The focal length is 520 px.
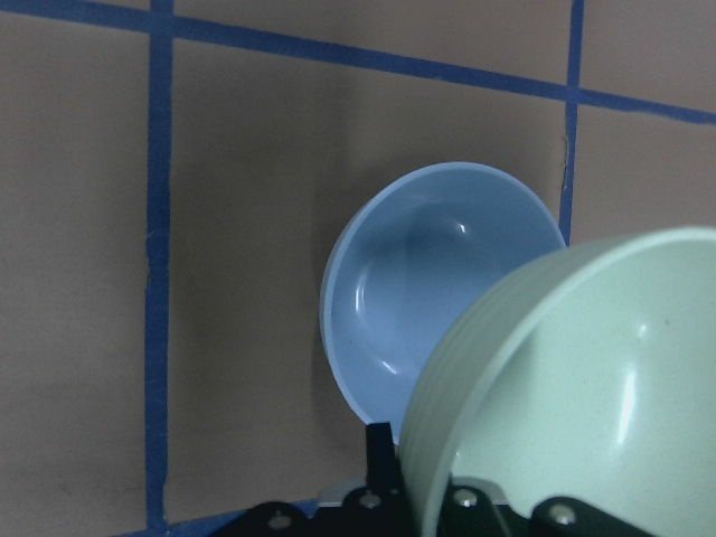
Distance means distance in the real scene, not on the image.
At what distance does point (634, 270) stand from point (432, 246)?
0.406ft

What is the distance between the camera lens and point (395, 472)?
128 millimetres

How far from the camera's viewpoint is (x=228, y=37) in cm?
24.5

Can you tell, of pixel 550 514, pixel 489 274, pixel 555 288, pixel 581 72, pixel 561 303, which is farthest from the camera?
pixel 581 72

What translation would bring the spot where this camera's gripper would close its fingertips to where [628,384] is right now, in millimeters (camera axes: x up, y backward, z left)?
(15, -34, -88)

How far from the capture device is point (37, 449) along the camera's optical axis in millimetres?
229

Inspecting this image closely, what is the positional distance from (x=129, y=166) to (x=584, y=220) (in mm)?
271

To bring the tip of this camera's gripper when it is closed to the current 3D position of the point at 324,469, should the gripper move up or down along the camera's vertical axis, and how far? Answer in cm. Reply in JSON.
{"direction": "down", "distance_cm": 5.1}

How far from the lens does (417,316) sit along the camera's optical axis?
11.24 inches

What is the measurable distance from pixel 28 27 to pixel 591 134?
0.310 metres

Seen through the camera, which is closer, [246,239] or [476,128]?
[246,239]

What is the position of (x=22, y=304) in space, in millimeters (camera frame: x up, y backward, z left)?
(-15, -222, 145)

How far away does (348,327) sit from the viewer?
26.5cm

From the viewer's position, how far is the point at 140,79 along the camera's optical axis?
0.762 feet

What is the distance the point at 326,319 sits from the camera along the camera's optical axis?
0.219 meters

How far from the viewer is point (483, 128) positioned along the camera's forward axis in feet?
0.991

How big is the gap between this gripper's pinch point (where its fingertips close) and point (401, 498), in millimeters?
44

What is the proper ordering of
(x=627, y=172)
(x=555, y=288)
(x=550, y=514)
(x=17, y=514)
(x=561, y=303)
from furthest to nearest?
(x=627, y=172), (x=17, y=514), (x=561, y=303), (x=555, y=288), (x=550, y=514)

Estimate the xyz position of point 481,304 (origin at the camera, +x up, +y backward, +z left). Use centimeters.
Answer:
(-1.0, -14.9, -3.5)

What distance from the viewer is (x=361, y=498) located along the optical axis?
0.113 metres

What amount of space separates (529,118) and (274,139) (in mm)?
158

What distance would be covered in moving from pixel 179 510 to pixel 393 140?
0.716 feet

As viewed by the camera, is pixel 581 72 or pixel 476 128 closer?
pixel 476 128

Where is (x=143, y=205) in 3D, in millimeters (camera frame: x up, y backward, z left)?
(30, -237, 99)

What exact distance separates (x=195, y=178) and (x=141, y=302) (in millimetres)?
63

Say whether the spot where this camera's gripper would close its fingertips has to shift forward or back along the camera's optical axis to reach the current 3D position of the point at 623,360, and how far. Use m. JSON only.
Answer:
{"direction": "forward", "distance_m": 0.031}

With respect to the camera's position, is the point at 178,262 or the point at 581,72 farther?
the point at 581,72
